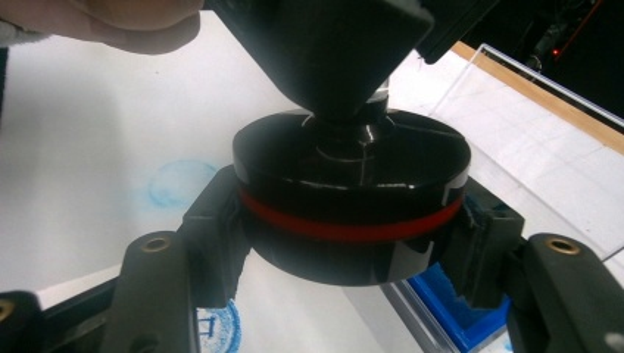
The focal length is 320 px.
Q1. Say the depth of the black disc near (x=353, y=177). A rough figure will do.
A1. 63 mm

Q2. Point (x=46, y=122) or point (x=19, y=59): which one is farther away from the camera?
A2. Point (x=19, y=59)

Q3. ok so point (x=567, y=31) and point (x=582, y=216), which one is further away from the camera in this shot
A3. Point (x=567, y=31)

